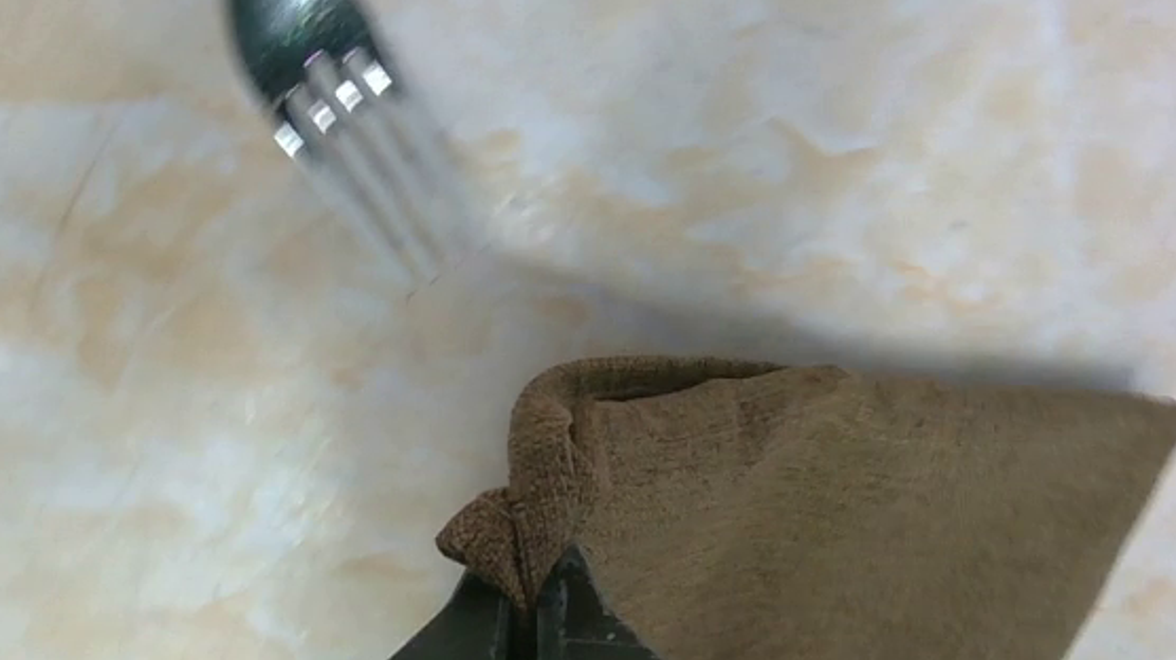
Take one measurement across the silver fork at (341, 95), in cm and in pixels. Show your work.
True span ≈ 2.4 cm
Edge pixels: (273, 137), (393, 64)
Span in pixels = √((393 - 273)² + (137 - 64)²) = 140 px
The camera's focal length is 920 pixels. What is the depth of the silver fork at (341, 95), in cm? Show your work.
Distance = focal length · true span / span in pixels = 920 · 2.4 / 140 = 15.8 cm
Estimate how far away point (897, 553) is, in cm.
23.5
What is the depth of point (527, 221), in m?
0.176
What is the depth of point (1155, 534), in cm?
29.0
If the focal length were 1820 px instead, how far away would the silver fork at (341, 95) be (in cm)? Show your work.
Distance = focal length · true span / span in pixels = 1820 · 2.4 / 140 = 31.2 cm
